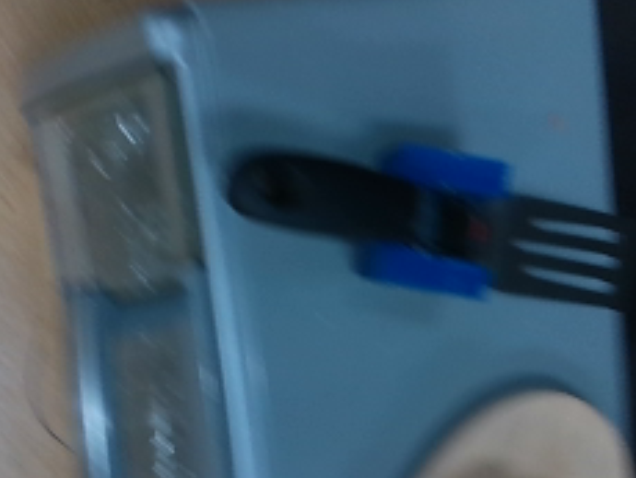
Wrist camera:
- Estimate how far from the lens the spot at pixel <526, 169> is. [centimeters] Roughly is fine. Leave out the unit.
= 36
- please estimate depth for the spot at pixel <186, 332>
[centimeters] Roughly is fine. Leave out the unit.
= 31
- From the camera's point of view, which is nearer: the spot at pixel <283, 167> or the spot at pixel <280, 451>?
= spot at pixel <283, 167>
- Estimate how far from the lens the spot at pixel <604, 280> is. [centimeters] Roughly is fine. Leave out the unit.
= 38
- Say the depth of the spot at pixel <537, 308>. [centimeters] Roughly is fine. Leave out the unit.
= 36
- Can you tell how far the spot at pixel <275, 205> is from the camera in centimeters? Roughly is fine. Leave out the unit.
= 25
